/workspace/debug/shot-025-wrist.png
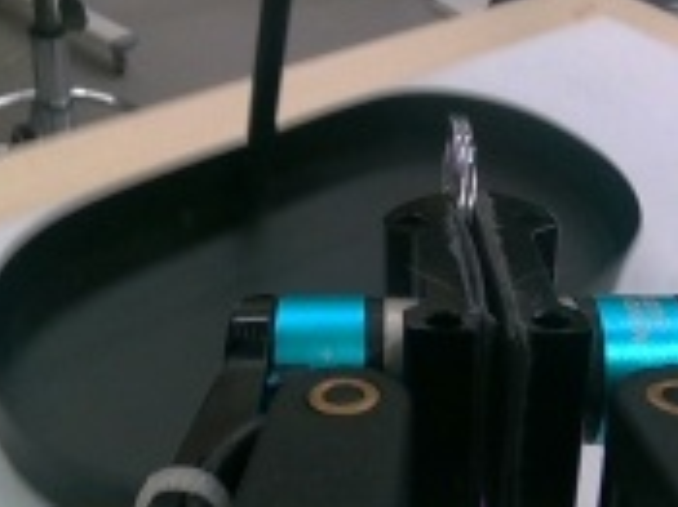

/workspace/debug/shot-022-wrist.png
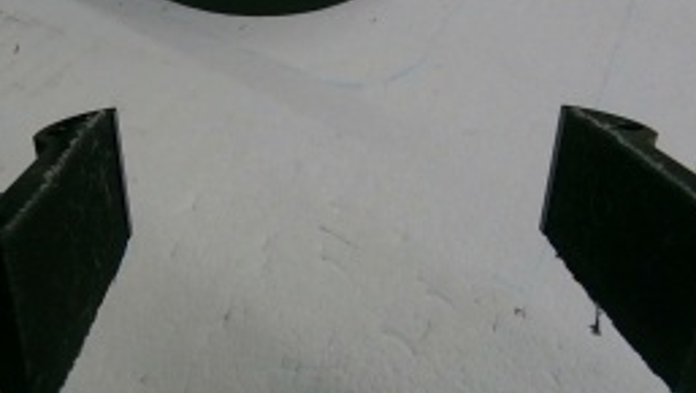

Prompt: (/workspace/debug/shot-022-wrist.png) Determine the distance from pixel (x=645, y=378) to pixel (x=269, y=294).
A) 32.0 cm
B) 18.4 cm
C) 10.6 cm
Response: C

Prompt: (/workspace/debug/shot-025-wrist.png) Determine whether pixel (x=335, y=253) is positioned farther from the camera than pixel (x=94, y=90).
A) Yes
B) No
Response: B

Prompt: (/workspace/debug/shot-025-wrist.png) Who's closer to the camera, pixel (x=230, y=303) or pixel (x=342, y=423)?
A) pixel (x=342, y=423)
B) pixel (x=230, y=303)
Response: A

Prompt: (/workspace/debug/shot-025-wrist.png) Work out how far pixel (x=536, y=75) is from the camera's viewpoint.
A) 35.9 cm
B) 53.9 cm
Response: B

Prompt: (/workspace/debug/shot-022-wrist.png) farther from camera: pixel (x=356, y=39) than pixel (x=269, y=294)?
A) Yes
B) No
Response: A

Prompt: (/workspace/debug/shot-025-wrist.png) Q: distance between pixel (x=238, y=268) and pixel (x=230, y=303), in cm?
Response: 2.1 cm

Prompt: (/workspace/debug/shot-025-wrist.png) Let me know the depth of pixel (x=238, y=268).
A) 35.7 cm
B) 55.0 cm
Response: A

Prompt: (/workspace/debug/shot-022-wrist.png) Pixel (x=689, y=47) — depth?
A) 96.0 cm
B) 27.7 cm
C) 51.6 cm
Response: B

